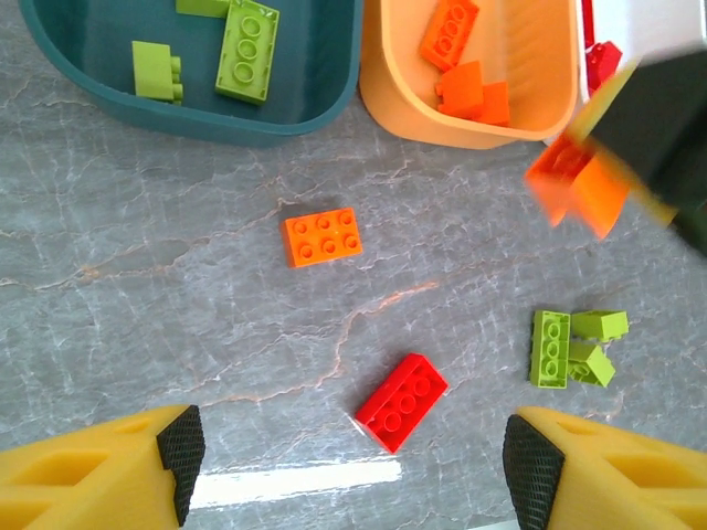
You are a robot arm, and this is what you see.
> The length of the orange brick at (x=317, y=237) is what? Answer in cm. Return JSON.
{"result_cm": 5.1}
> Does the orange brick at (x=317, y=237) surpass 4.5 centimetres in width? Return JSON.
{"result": false}
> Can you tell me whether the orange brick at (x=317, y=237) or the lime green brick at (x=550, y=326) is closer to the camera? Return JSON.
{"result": "orange brick"}
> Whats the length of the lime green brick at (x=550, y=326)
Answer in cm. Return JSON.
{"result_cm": 6.5}
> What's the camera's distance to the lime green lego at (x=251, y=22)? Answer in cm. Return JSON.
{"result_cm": 28.2}
